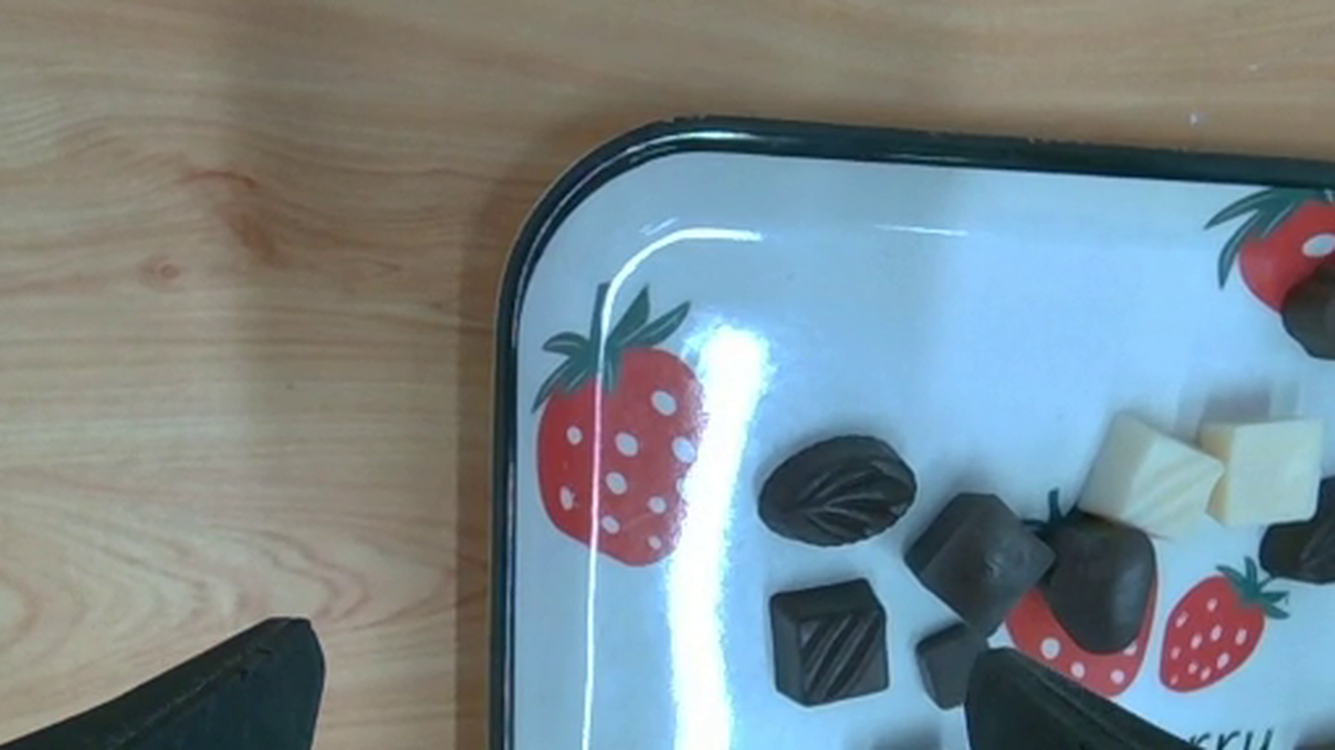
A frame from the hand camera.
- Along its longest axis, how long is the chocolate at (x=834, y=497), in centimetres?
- Around 3.7 cm
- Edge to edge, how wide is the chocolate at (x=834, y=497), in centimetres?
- Around 2.5 cm
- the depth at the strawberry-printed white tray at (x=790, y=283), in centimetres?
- Around 25.7 cm
